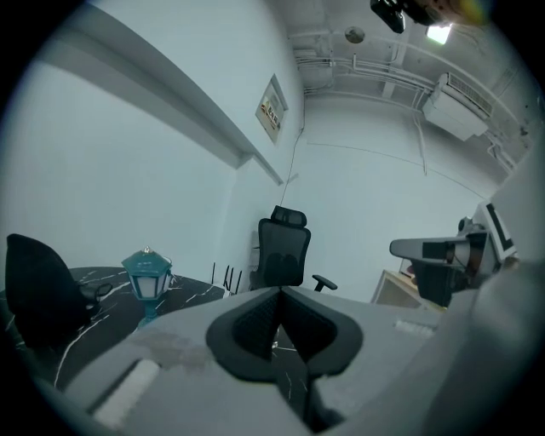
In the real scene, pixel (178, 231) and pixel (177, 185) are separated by 9 inches, point to point.
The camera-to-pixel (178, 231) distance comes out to 23 inches.
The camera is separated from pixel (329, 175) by 54 inches.
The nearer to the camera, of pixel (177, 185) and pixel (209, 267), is pixel (177, 185).
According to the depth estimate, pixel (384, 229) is 45 inches from the camera.
